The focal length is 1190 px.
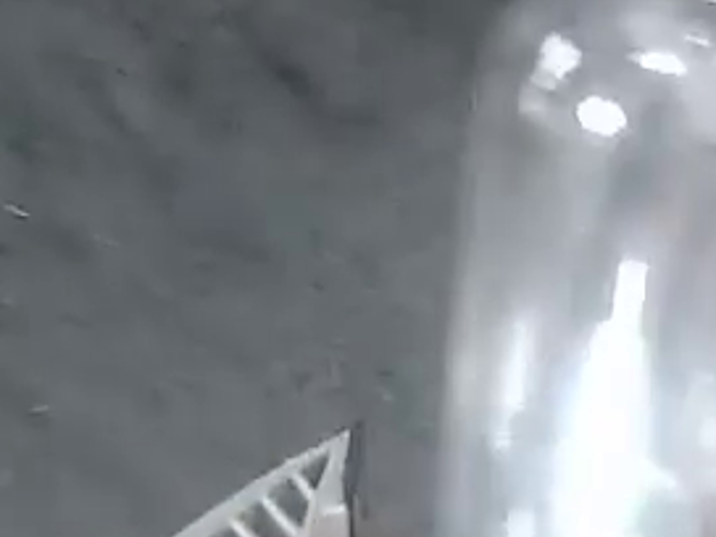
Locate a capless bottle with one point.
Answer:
[635, 217]

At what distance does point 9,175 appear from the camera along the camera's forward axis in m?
0.197

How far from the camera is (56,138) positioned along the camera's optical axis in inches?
7.58

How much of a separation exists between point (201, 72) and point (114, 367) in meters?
0.053

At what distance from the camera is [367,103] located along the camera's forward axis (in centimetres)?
17.7

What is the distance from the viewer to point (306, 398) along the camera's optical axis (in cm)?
19.6

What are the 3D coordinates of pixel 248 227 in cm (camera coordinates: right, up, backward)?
(-1.7, 0.6, -18.9)

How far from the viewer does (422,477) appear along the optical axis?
0.195 meters

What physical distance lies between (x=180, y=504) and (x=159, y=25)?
81mm

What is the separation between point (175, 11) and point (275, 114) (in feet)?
0.067

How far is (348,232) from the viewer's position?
184 millimetres

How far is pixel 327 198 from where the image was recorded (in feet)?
0.601

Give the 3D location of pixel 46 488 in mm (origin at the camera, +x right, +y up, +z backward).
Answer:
(-54, -39, -216)

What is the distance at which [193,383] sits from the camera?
201mm

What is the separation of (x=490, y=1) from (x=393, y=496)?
0.082 meters
